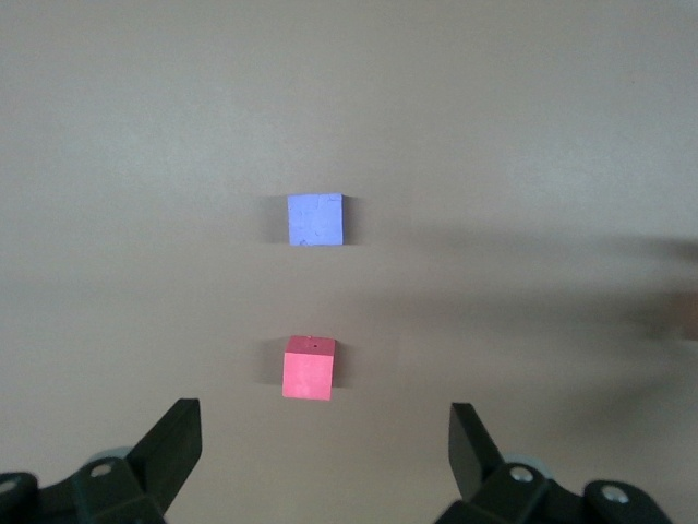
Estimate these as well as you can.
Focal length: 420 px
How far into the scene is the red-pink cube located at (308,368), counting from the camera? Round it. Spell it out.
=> fifty-two centimetres
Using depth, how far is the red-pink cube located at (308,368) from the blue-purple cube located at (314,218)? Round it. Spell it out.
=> eighteen centimetres
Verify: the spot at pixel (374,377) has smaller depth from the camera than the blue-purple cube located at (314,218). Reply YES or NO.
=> NO
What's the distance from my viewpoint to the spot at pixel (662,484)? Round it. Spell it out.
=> sixty-two centimetres
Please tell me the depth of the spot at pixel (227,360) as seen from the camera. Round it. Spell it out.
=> fifty-eight centimetres
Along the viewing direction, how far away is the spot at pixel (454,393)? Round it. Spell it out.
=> fifty-nine centimetres
